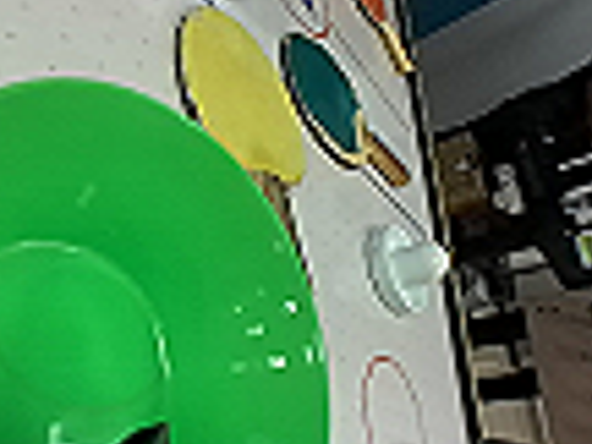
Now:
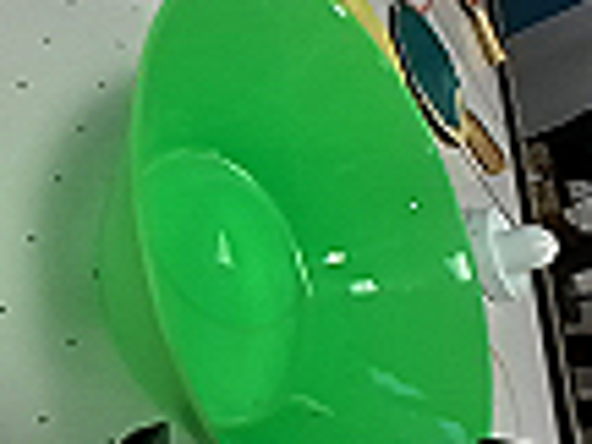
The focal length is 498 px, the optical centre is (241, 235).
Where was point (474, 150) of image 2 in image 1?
[375, 166]
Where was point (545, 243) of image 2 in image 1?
[438, 260]
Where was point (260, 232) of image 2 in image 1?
[120, 308]
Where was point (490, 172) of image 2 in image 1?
[395, 184]
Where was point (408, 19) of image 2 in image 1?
[301, 50]
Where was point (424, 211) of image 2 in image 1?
[273, 276]
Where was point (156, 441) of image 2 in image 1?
on the gripper
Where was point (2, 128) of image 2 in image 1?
out of view
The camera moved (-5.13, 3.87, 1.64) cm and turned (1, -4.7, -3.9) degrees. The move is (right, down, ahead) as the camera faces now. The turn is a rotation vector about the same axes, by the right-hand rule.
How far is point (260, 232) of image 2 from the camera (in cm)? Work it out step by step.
In image 1: (120, 308)
Lens distortion: small
With the camera's turn undone = (120, 308) rotated by (-1, 4.7, 3.9) degrees = (157, 309)
Parallax in x = 157 - 260 = -103 px
Pixels from centre = 157 - 241 = -84 px
Depth = (focal length * move right - pixels from centre * move ahead) / parallax = (498 * (-5.13) - (-84) * 1.64) / (-103) = (-2554.74 - (-137.76)) / (-103) = -2416.98 / (-103) = 23.5 cm
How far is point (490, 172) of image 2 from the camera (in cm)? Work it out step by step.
In image 1: (395, 184)
Lens distortion: small
With the camera's turn undone = (395, 184) rotated by (-1, 4.7, 3.9) degrees = (444, 204)
Parallax in x = 444 - 490 = -46 px
Pixels from centre = 444 - 241 = 203 px
Depth = (focal length * move right - pixels from centre * move ahead) / parallax = (498 * (-5.13) - 203 * 1.64) / (-46) = (-2554.74 - 332.92) / (-46) = -2887.66 / (-46) = 62.8 cm
